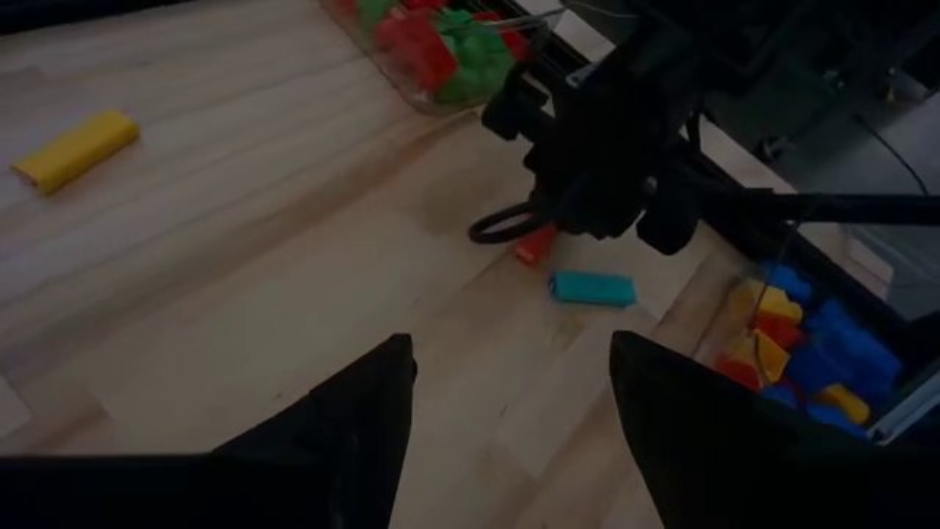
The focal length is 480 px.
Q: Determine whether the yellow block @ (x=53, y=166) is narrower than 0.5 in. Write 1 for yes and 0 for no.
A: 0
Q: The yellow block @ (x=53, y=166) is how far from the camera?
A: Somewhere near 31 cm.
